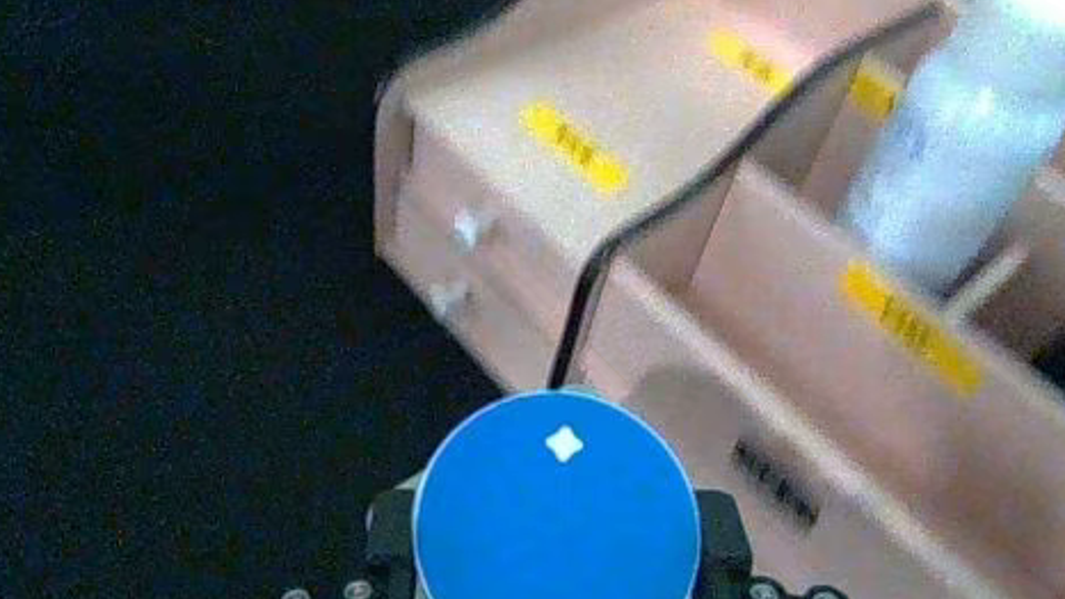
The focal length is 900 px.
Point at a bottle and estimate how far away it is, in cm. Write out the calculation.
Position in the image: (983, 110)
Edges: (920, 67), (1045, 156)
Apparent size = √((1045 - 920)² + (156 - 67)²) = 153 px
Physical size ≈ 4.1 cm
Distance = focal length · physical size / apparent size = 900 · 4.1 / 153 = 24.1 cm
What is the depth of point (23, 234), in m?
0.375
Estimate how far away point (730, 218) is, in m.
0.312
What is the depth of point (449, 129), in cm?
32.9
